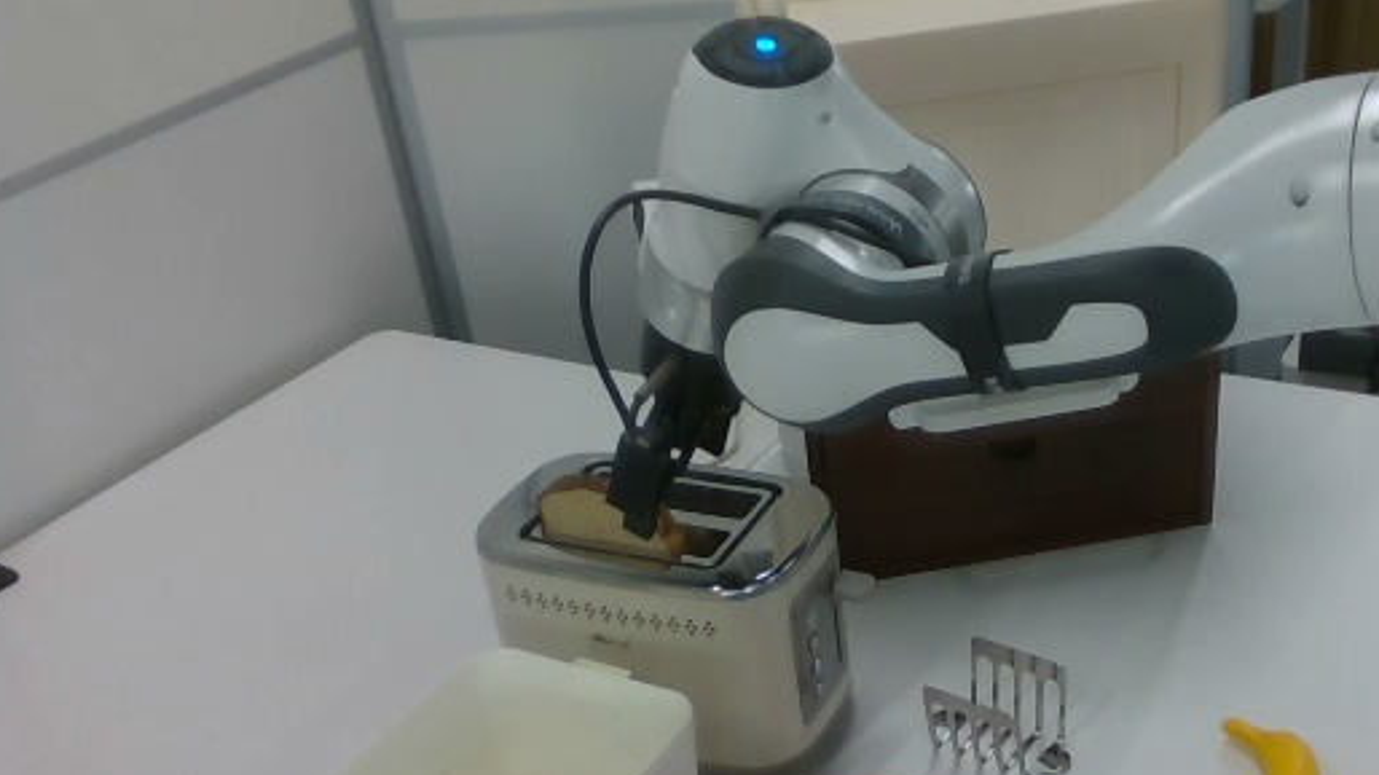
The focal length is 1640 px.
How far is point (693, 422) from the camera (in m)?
1.003
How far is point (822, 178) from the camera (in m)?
0.841
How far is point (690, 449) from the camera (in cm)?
100.6
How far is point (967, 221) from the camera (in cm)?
84.5
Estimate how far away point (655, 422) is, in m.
0.984
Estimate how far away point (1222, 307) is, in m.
0.708
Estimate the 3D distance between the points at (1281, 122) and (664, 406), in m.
0.414
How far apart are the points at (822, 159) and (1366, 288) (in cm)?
28.2
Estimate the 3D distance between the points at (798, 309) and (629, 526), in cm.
31.5
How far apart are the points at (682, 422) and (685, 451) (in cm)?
2.8
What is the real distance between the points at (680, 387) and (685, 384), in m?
0.005
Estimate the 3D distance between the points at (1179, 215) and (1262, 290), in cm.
4.9
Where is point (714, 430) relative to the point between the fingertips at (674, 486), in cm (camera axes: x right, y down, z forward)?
2.6, -3.8, 1.3
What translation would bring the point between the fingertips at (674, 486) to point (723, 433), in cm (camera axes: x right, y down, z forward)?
3.1, -3.6, 1.1
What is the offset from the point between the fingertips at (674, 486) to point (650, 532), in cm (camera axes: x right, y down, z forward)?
-1.1, 3.0, -3.9
